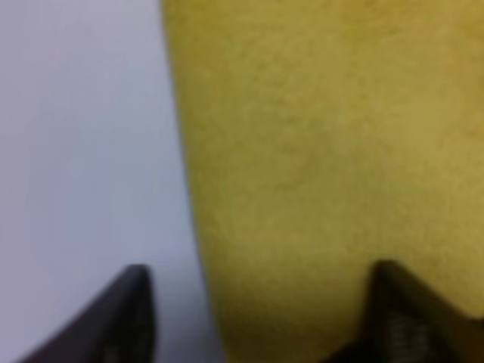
Prompt: Gripper-frame vertical error to the towel at x=325, y=167 in inches? Positive means down.
Response: -1.5

Prompt: Which side of the fingers is the towel at x=325, y=167 on, and how far over in inches? Use signs: + is right.
Response: 0.6

